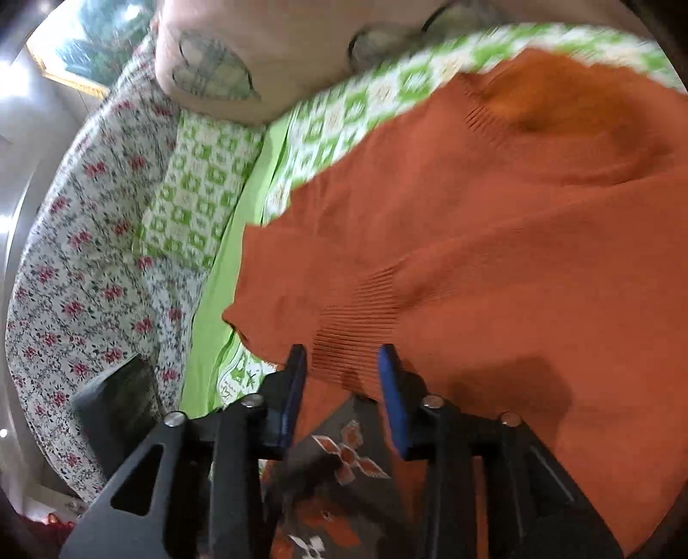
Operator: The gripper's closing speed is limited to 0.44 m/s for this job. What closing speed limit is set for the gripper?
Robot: 0.44 m/s
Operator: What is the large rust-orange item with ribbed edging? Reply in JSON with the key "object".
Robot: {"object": "knitted sweater"}
Operator: Which is farther out, the ribbed sleeve cuff located at (357, 318) or the point located at (198, 189)?
Robot: the point located at (198, 189)
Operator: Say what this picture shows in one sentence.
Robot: A black robotic gripper is held over an orange knitted top lying on patterned fabric.
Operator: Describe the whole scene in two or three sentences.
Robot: A rust-orange knitted garment is spread out over a green and white patterned cloth, with a black two-fingered gripper reaching in from the bottom. Behind it are a beige cushion with leaf shapes and, on the left, a pale fabric covered in small red flowers. A dark grey piece with a flower-like design lies under the gripper's fingers.
